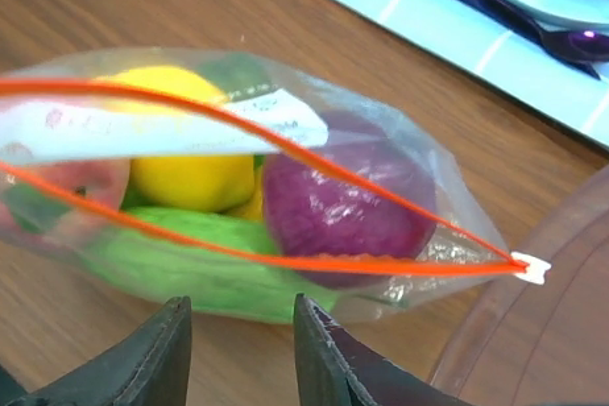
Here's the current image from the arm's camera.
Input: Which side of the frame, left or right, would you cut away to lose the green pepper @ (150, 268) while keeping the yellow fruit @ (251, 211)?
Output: left
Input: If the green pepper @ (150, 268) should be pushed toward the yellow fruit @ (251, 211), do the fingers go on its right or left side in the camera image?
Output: left
